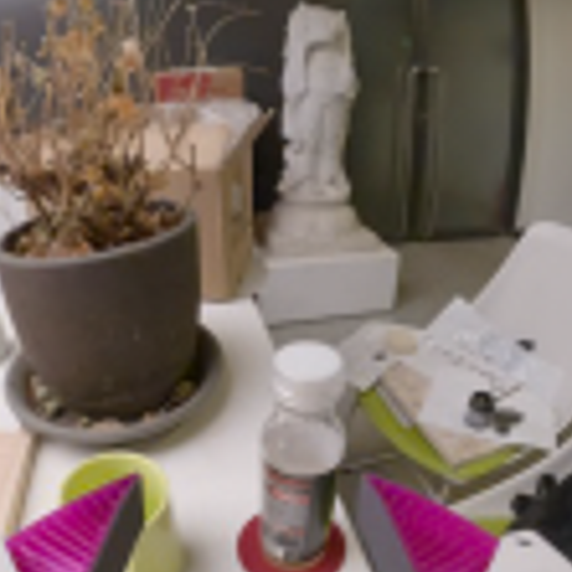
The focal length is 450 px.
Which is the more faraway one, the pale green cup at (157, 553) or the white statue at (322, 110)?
The white statue.

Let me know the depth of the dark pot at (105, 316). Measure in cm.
38.1 cm.

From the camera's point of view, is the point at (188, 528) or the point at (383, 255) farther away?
The point at (383, 255).

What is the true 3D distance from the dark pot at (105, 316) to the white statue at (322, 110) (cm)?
192.7 cm.

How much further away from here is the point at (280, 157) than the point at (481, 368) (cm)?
165.7 cm.

